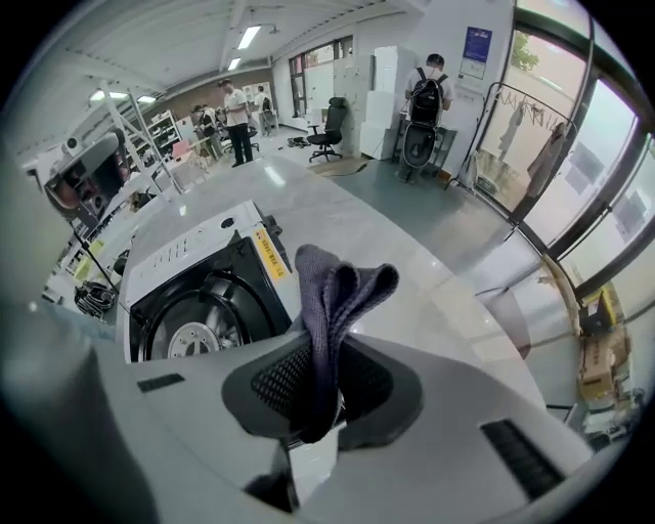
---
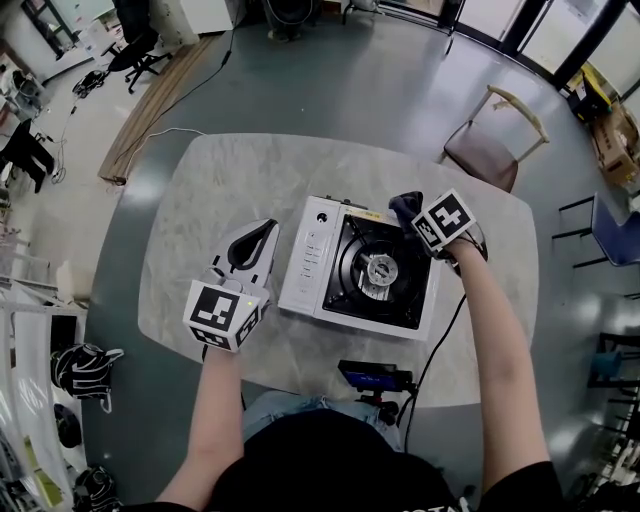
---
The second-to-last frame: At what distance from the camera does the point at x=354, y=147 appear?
It's about 235 centimetres away.
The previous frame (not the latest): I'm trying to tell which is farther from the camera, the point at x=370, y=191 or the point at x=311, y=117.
the point at x=311, y=117
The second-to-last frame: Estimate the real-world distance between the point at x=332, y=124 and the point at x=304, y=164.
Estimated: 87 centimetres.
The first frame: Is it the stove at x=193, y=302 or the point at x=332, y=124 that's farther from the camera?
The point at x=332, y=124 is further away.
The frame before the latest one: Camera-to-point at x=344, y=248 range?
That's 27 centimetres.
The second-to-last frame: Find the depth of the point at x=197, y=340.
Depth: 12 centimetres.
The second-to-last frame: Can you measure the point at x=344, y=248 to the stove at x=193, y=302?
My estimate is 23 centimetres.
